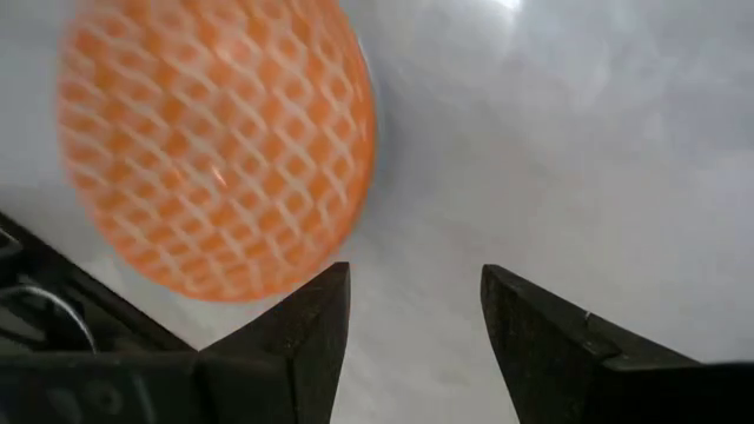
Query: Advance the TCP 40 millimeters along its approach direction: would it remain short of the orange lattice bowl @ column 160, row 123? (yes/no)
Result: Yes
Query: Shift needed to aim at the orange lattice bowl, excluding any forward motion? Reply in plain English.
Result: It needs 107 millimeters to the left and 35 millimeters up.
